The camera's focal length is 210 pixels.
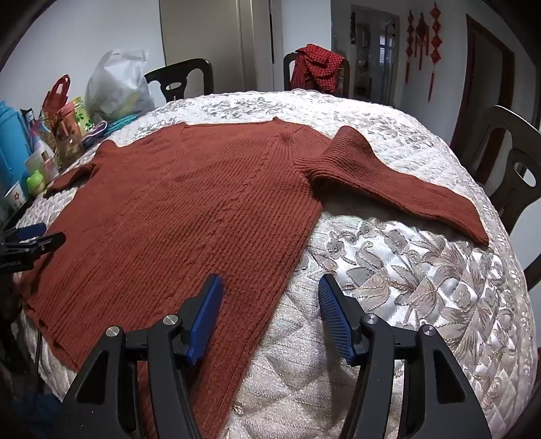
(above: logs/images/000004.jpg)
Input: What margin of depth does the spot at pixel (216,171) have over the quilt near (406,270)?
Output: 3.3 inches
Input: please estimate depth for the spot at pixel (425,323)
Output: 3.7 inches
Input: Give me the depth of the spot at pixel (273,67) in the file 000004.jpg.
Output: 46.2 inches
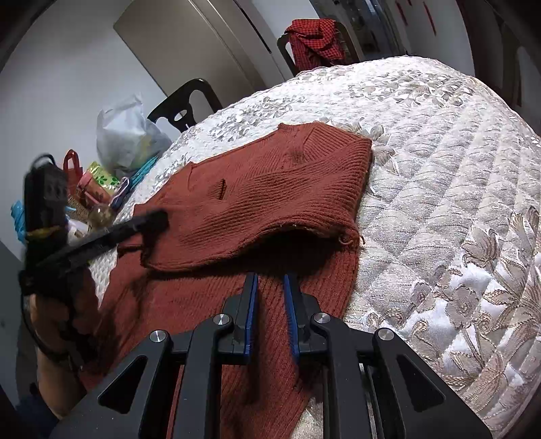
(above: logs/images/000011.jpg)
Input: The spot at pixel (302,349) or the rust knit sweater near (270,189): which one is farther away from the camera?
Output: the rust knit sweater near (270,189)
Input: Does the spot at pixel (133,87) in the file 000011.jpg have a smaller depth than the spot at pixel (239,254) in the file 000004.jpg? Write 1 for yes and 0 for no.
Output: 0
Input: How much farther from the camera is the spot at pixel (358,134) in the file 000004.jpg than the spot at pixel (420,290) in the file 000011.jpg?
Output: 4.3 inches
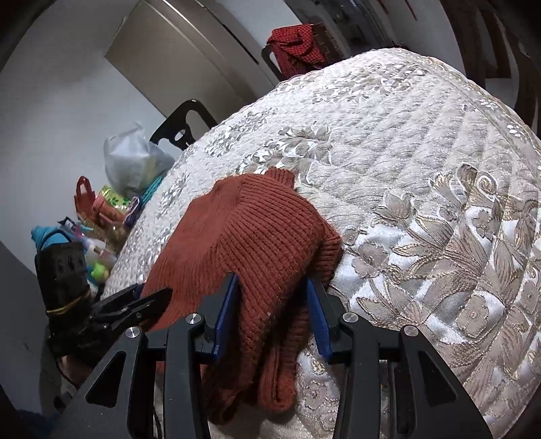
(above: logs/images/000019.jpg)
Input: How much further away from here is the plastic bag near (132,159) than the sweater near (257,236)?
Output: 26.1 inches
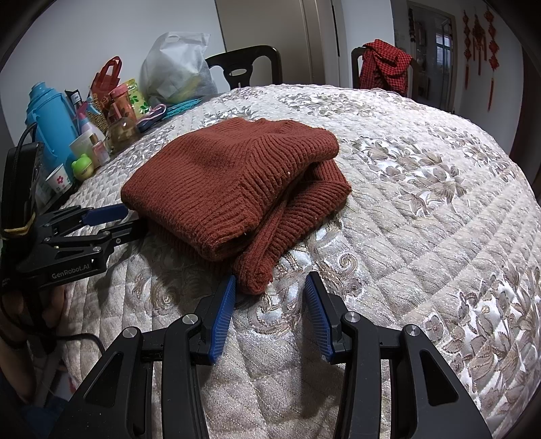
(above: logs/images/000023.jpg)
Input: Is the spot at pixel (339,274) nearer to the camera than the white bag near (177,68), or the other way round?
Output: the spot at pixel (339,274)
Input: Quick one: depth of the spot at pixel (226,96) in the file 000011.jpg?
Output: 40.1 inches
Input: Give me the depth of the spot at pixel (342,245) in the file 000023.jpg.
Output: 5.6 inches
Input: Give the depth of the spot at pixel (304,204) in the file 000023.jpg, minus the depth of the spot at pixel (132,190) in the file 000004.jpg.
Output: -2.0 inches
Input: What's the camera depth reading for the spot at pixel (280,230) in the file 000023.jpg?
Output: 5.5 inches
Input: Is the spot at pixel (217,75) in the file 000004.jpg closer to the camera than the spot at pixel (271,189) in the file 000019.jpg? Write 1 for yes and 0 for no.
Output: 0
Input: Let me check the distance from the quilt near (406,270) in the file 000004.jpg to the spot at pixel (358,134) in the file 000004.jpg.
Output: 5.9 inches
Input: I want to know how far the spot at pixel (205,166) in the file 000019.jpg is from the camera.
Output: 17.4 inches
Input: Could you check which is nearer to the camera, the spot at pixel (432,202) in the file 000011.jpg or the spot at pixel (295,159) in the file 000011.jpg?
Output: the spot at pixel (432,202) in the file 000011.jpg
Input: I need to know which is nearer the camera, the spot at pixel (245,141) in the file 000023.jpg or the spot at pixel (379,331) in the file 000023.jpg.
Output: the spot at pixel (379,331) in the file 000023.jpg
